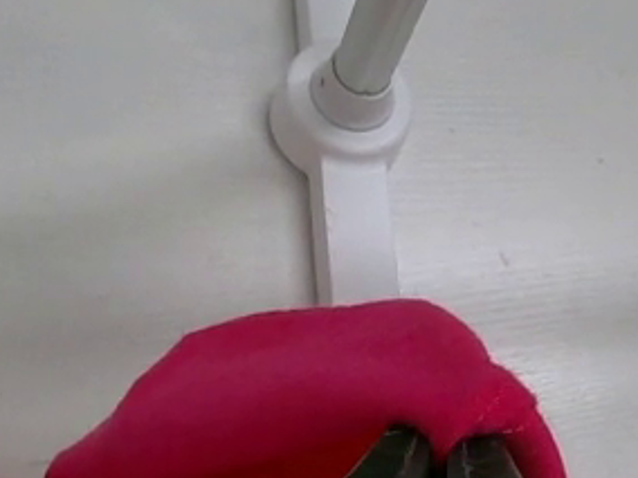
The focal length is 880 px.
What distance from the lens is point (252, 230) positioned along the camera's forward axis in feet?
1.25

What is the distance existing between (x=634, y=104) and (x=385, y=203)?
16.1cm

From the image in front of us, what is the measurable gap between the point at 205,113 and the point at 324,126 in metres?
0.06

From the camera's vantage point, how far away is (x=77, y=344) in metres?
0.35

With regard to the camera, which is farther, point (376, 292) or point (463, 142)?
point (463, 142)

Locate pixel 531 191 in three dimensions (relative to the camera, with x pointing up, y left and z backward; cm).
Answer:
(2.3, -10.1, -41.1)

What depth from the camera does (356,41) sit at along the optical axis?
340mm

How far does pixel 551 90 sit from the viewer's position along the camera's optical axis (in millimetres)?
437

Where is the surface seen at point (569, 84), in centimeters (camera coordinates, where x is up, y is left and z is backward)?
(7.9, -12.7, -44.0)

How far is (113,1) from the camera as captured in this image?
41.5 cm

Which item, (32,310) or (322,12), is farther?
(322,12)

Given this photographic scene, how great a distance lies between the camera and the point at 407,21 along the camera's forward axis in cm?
32.3

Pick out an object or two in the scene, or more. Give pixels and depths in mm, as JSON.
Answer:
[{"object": "t-shirt", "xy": [293, 418], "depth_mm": 153}]

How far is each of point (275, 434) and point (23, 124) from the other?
26.4 centimetres

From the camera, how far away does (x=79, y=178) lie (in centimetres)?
37.8

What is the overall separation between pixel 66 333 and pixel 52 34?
132 millimetres

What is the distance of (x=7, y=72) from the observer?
393mm
